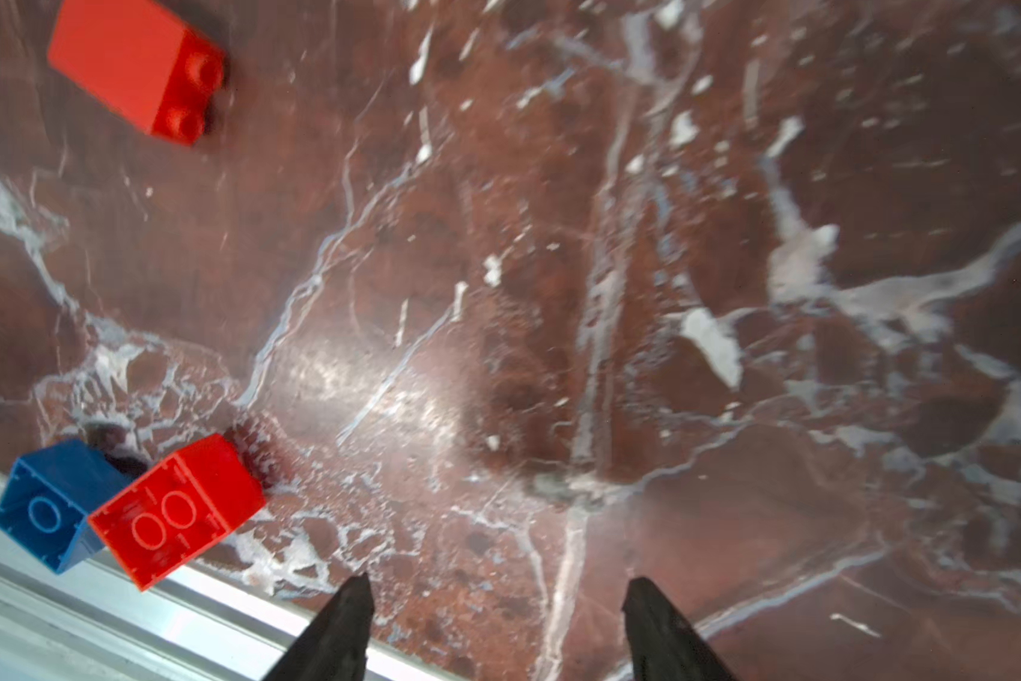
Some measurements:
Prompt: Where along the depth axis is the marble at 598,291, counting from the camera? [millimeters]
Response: Looks like 131 millimeters.

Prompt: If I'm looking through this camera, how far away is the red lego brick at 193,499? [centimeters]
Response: About 14.0 centimeters from the camera.

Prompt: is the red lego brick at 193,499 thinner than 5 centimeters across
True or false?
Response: True.

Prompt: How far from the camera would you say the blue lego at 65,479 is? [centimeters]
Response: The blue lego at 65,479 sits about 14.8 centimeters away.

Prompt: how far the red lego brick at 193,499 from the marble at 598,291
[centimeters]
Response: roughly 15.2 centimeters

